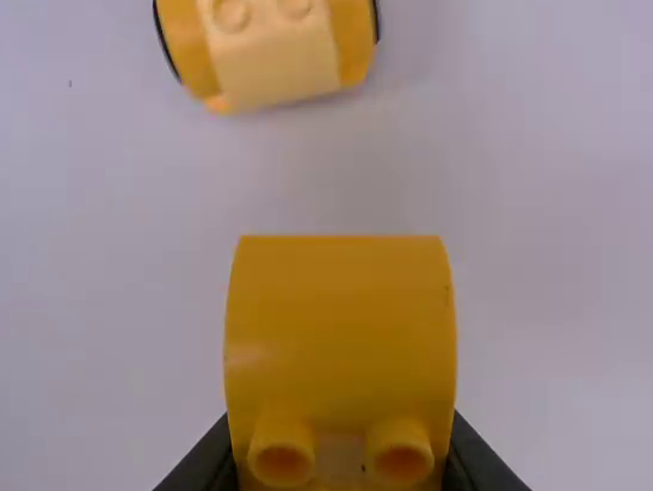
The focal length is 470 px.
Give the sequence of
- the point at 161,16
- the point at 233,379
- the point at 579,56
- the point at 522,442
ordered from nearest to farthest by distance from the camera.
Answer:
the point at 233,379 → the point at 161,16 → the point at 579,56 → the point at 522,442

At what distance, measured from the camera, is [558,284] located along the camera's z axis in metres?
0.18

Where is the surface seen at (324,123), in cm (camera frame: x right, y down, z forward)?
(-0.1, -4.1, 15.9)

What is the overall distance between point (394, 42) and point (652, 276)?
5.30 inches

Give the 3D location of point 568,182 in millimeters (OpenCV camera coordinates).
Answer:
(88, -23, 167)

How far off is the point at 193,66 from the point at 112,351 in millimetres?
119

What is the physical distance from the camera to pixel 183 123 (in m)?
0.16

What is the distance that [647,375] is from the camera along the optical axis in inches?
7.64

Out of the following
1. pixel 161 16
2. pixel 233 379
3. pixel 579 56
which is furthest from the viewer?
pixel 579 56

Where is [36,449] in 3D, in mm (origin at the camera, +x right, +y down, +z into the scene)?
(-123, 87, 198)

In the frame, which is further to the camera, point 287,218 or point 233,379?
point 287,218

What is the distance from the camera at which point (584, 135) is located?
0.532ft

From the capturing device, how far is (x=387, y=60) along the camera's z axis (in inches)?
6.04

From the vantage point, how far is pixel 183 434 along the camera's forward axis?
197 millimetres

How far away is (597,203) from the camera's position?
0.17 m

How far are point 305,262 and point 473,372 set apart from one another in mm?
149

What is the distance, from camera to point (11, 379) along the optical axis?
7.38 inches

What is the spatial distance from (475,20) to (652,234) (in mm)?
105

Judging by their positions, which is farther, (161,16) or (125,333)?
(125,333)

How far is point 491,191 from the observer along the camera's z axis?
168mm

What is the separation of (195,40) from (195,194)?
0.06 metres

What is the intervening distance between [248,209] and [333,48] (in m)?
0.07
